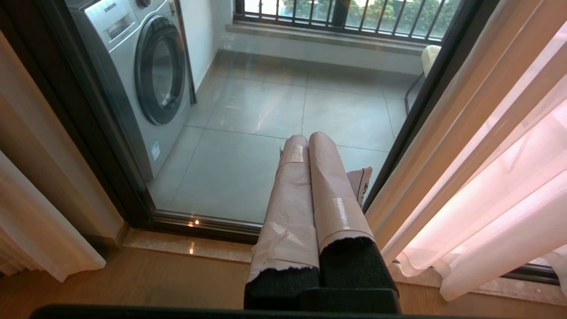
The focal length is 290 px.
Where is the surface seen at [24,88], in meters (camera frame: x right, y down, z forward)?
(-0.596, -0.165, 0.644)

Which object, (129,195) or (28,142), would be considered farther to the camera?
(129,195)

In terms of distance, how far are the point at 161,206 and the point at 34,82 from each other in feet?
2.033

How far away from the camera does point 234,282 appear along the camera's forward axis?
0.988 meters

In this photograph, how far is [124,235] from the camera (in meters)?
1.067

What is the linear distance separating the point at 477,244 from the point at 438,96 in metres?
0.574

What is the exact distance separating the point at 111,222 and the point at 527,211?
50.06 inches

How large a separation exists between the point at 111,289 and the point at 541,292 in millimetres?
1520

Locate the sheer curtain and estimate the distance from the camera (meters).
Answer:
(509, 190), 0.670 meters

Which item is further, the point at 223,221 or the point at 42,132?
the point at 223,221

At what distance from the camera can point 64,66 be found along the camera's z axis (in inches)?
24.99

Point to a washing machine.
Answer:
(146, 75)

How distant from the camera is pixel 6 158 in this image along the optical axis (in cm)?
67.5

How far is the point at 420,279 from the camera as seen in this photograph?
1.034m

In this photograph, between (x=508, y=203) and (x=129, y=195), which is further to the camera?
(x=129, y=195)

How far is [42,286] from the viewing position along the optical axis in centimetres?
96.5

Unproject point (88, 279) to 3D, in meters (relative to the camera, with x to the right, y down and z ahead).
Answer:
(-0.684, 0.410, 0.979)

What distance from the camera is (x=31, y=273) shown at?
99.2 cm

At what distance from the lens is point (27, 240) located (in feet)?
2.869

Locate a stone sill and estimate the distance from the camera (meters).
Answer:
(186, 246), 1.047 meters
